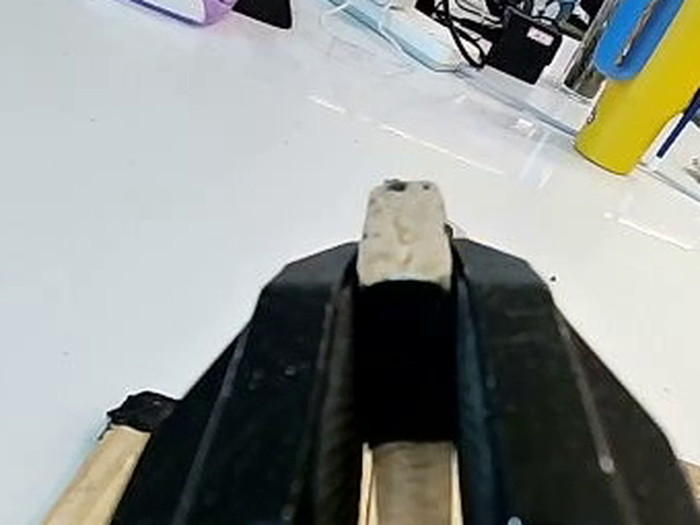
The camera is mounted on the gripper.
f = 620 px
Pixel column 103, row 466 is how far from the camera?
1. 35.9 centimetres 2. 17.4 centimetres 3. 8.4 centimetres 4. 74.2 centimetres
2
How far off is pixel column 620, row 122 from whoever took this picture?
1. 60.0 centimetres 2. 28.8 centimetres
1
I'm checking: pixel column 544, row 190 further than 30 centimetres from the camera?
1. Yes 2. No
1
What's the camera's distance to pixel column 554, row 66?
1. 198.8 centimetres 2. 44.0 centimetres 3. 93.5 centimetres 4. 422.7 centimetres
3
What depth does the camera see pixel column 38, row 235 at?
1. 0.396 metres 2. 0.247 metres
2
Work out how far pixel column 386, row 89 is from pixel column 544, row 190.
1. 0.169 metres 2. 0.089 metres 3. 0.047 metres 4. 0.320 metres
1
